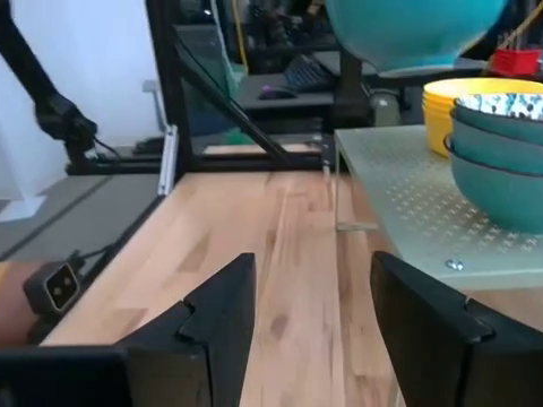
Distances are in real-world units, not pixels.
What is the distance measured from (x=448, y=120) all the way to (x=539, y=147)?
19.1 cm

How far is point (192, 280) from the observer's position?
0.475 metres

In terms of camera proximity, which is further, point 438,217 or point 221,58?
point 221,58

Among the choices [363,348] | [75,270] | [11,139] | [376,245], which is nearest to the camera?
[363,348]

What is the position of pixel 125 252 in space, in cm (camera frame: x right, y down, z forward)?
(-21.6, 7.3, 55.2)

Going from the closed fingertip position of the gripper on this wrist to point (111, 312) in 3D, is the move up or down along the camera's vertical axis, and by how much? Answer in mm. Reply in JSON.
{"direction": "down", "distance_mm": 108}

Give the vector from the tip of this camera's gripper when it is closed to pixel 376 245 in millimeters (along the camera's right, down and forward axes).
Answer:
(134, 41, 408)

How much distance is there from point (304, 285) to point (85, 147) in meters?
0.676

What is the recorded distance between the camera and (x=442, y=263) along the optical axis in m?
0.223

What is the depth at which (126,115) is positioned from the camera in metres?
3.507

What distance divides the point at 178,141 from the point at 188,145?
23 millimetres

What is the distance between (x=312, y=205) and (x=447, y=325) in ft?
1.912

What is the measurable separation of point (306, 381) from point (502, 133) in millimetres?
256

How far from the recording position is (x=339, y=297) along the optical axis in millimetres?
426

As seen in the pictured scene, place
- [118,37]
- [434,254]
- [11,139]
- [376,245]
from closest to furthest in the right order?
[434,254]
[376,245]
[11,139]
[118,37]

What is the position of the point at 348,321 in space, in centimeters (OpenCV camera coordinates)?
(8.3, 12.6, 39.0)

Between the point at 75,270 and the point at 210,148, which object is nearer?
the point at 75,270

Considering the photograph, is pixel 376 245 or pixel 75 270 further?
pixel 376 245

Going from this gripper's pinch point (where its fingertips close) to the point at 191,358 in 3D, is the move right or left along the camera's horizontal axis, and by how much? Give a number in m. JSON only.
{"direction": "left", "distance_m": 0.026}

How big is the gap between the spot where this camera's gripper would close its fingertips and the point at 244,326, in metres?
0.030

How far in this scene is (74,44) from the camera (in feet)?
10.431

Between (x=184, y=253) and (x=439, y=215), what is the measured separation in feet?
1.202

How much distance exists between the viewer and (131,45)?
10.771 ft

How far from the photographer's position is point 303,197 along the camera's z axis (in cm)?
67.7

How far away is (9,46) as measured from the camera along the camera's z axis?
0.723 m

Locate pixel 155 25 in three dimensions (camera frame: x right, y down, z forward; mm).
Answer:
(-214, -330, 689)

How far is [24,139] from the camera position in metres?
2.904
